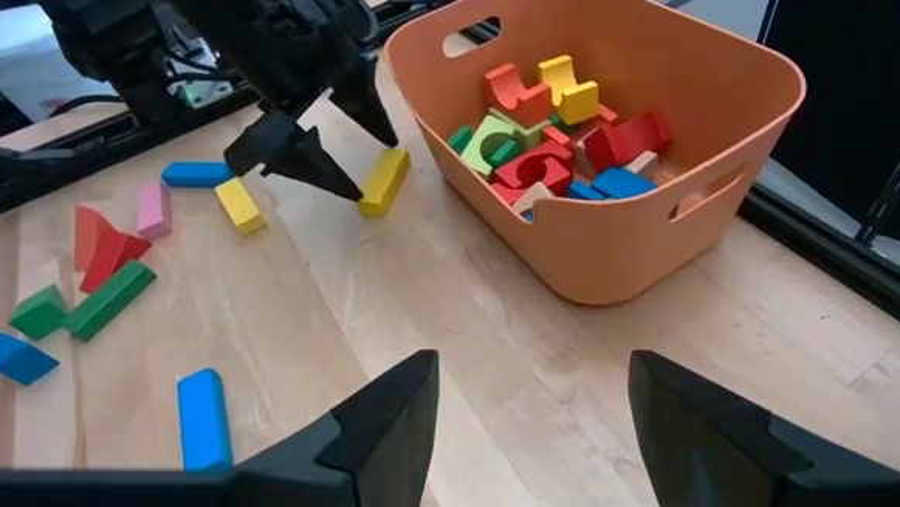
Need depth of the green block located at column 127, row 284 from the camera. Its depth is about 16.5 inches.
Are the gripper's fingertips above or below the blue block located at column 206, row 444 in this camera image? The gripper's fingertips appear above the blue block located at column 206, row 444 in the camera image.
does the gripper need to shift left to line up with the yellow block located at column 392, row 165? Yes
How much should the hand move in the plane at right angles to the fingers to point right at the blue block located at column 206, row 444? 7.4 inches left and 6.0 inches down.
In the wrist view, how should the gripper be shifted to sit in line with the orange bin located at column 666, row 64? 5.0 inches right and 3.0 inches up should do it.
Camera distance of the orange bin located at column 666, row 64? It's 15.0 inches away.
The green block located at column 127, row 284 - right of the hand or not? No
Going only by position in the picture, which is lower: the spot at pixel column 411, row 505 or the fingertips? The spot at pixel column 411, row 505 is lower in the picture.
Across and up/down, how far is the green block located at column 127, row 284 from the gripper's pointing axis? Aligning the claw with the green block located at column 127, row 284 in the gripper frame takes 12.3 inches left and 3.7 inches down.
